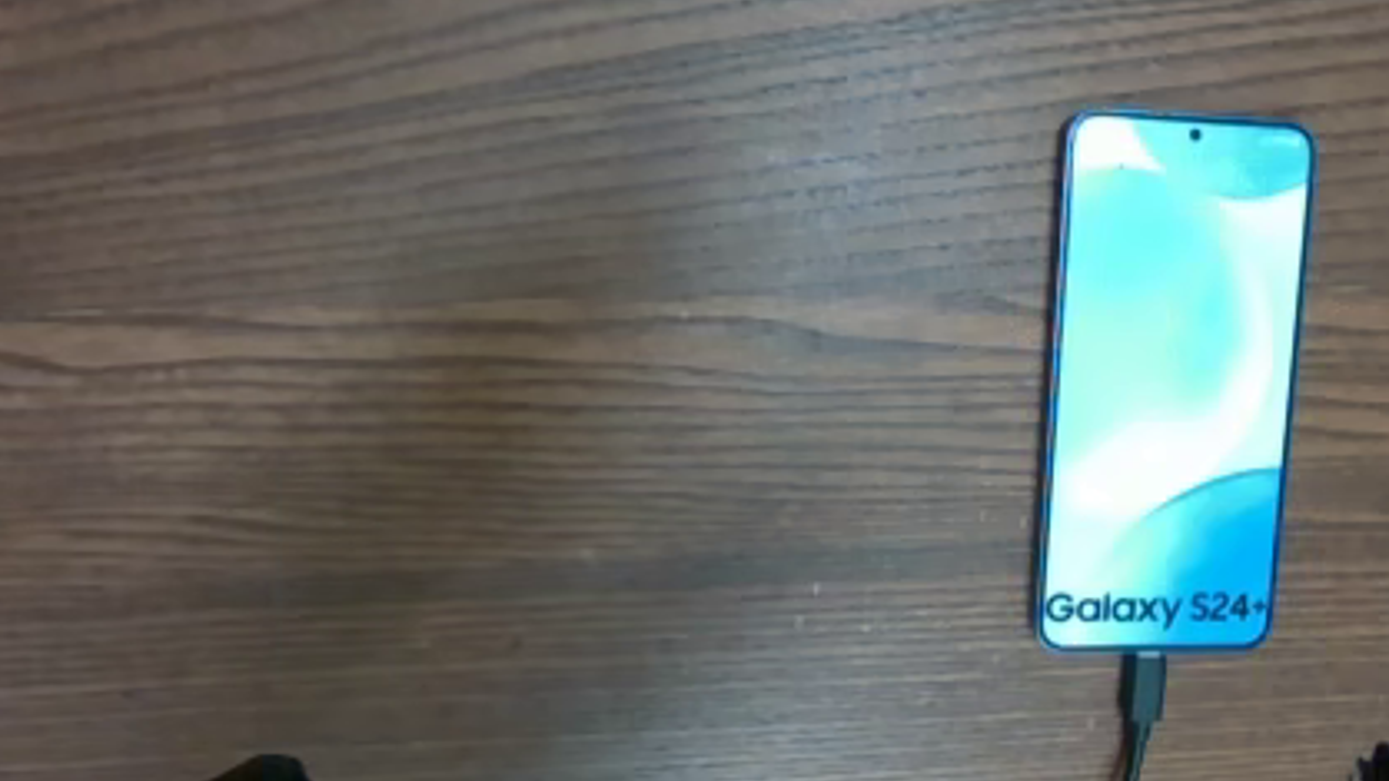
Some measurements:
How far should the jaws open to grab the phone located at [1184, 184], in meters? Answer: The span of the phone located at [1184, 184] from edge to edge is 0.075 meters.
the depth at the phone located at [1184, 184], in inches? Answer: In this image, the depth of the phone located at [1184, 184] is roughly 12.1 inches.
